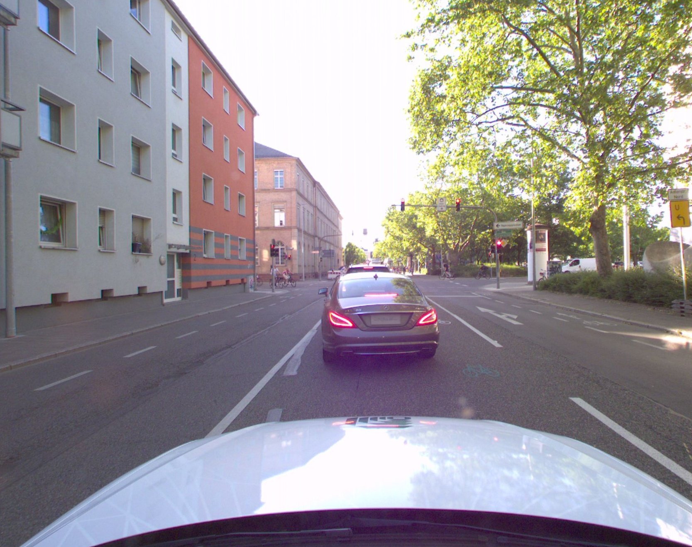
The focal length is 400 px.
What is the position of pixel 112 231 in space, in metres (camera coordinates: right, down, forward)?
(-7.50, -1.35, 13.55)

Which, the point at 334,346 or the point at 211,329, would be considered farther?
the point at 211,329

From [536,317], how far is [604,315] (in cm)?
221

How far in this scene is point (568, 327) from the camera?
982cm

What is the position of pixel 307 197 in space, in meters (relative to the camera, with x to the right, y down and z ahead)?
(-4.85, -9.96, 53.09)

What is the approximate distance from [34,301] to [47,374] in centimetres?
495

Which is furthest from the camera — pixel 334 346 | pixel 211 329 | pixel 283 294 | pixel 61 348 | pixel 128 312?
pixel 283 294

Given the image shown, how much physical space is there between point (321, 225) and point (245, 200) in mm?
37170

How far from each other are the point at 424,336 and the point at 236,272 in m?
20.4

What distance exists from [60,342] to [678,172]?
21760 millimetres

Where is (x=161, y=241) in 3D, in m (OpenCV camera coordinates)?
(-7.20, -1.25, 16.32)

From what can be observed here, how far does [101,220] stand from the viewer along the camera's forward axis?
1337 centimetres

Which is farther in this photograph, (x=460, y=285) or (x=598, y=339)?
(x=460, y=285)

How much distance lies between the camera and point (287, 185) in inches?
1772

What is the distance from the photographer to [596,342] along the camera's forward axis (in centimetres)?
773

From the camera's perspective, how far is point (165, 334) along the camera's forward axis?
10.4 meters

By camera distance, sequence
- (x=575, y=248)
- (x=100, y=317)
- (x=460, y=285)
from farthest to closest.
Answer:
(x=575, y=248), (x=460, y=285), (x=100, y=317)

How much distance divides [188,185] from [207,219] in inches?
91.7

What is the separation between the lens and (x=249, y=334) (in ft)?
33.0

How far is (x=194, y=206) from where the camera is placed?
19.3 metres

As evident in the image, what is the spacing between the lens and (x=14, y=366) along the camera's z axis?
7.35 metres

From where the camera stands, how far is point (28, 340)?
30.9ft

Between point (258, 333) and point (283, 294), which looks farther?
point (283, 294)
